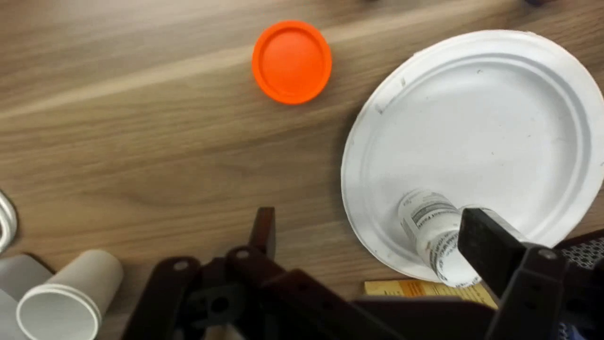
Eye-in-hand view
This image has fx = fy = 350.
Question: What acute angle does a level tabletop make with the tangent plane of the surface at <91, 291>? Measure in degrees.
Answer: 77°

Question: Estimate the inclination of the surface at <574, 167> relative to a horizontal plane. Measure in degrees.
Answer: 54°

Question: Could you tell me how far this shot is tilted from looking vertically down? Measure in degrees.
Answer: 20°

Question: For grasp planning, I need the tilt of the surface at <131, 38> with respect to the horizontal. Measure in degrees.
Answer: 0°

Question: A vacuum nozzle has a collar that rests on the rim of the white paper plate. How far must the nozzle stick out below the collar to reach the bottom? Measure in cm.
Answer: 2.2 cm

